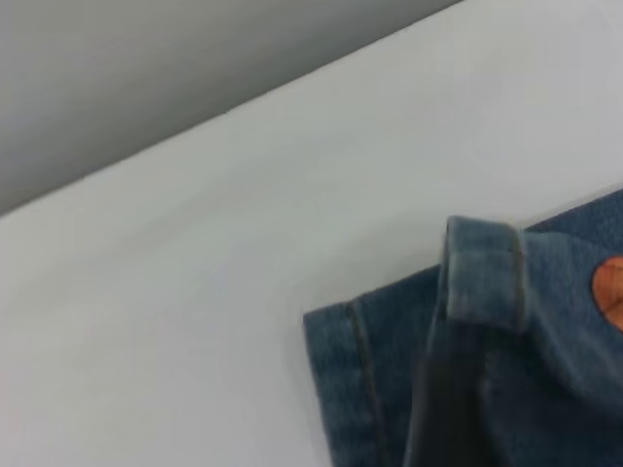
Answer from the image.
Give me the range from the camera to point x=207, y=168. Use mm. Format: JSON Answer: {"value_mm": 222}
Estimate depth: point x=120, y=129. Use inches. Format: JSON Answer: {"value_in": 10.1}
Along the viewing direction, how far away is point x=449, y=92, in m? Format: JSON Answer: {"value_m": 0.214}
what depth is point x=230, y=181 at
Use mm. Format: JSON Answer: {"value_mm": 217}
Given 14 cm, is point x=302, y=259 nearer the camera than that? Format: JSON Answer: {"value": false}
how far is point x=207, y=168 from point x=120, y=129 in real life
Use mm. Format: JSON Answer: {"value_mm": 54}
